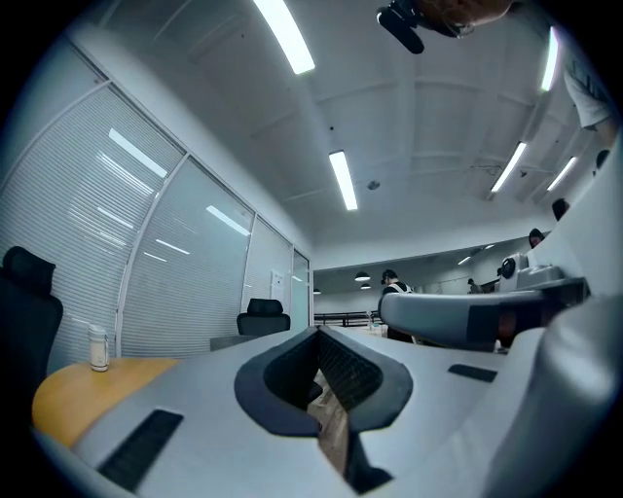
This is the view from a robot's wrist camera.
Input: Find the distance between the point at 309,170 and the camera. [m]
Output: 2.66
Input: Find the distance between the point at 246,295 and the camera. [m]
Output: 1.52
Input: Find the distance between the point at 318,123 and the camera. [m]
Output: 1.85
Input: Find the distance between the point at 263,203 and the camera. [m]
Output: 2.11
